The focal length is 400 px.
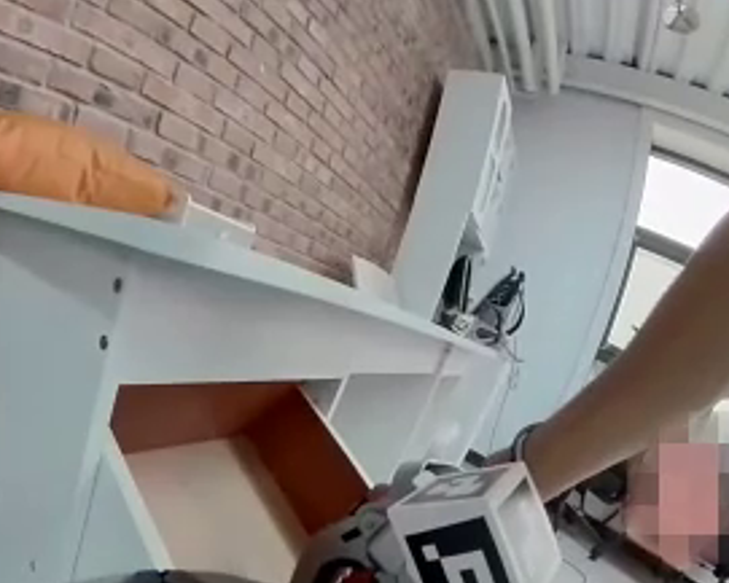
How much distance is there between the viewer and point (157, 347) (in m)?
0.205

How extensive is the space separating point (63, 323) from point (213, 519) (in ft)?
0.841

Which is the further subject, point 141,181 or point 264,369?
point 141,181

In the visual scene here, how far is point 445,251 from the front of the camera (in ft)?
6.417

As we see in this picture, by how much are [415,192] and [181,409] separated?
201.7cm

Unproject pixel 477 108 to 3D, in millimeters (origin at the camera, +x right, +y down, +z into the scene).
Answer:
(546, -820, 1991)

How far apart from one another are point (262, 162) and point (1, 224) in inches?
33.94

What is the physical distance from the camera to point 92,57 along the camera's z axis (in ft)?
1.914

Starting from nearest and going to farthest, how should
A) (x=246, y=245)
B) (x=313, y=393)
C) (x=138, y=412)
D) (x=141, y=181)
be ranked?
(x=138, y=412)
(x=313, y=393)
(x=141, y=181)
(x=246, y=245)

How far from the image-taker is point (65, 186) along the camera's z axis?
455mm

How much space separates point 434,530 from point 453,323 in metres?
1.887

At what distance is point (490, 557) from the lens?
0.195 meters

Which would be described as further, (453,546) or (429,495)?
(429,495)

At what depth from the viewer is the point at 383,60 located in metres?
1.570

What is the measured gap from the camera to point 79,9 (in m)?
0.537

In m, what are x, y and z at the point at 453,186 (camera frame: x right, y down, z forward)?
(0.402, -0.461, 1.978)

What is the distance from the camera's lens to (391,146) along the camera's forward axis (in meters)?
1.814

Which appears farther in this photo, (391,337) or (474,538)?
(391,337)

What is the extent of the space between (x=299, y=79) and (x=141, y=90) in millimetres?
545

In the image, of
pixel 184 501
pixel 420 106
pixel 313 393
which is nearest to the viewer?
pixel 184 501

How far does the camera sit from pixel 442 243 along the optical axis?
1.964 meters

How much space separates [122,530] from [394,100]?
1.821 metres

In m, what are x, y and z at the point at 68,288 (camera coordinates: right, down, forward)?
(-0.172, -0.009, 0.202)
